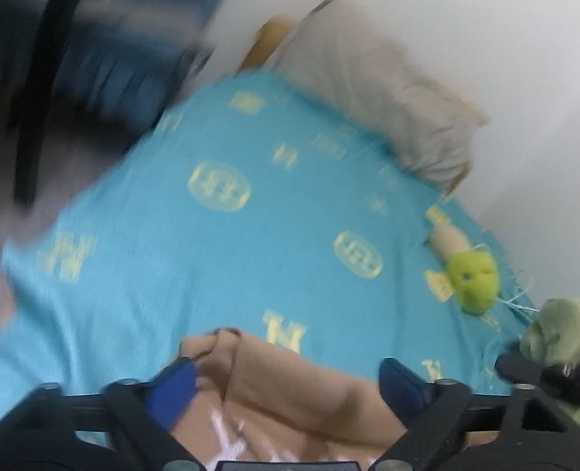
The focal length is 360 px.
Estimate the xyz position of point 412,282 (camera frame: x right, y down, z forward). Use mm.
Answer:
(171, 63, 483)

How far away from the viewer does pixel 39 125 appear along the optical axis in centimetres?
58.2

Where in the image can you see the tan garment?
(285, 386)

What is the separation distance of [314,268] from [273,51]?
0.785 m

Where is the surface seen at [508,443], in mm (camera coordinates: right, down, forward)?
(46, 42, 56)

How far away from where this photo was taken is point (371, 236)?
52.7cm

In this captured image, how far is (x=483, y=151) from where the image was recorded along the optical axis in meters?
1.280

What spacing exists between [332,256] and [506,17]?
4.085 ft

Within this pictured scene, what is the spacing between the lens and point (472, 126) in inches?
45.10

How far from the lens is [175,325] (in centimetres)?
23.6

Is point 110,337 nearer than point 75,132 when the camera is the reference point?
Yes

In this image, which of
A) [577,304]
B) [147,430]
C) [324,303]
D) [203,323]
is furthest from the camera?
[577,304]

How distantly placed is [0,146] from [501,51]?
1685mm

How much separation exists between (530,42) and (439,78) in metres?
0.440

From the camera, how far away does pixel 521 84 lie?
3.633ft

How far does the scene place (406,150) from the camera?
1.043 meters

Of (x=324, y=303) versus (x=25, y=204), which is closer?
(x=324, y=303)

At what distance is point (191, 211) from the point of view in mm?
348

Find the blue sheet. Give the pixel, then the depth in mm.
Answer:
(237,240), 350 mm
